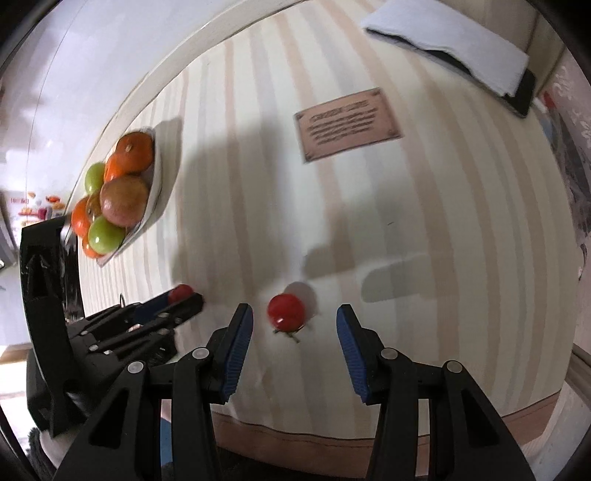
The point at <234, 188> is how far from the camera?
1: 1.6 in
2: 7.4 in
3: 0.7 in
4: 3.5 in

2

How far is the point at <180, 178> beyond the point at <336, 158> as seen from the camera?
1: 2.9 in
2: 6.2 in

1

2 in: is the point at <357, 299> farther than that from the camera?
1: Yes
2: No

1

What is the distance between the point at <357, 299> and the point at <295, 279>, measured point to point?
1: 1.9 in
2: 6.2 in
3: 3.4 in

1

Next, the distance between the point at <180, 178> and the point at <356, 218>.
1: 7.7 in
2: 3.7 in
3: 1.8 in

1

how far away is the point at <295, 279> from the camera in this shot
1: 3.1 in
2: 6.5 in

2

Tell me the distance from the viewpoint to the point at <356, 218>.
1: 5.8 in
2: 1.7 in
3: 10.7 in
4: 3.1 in

1

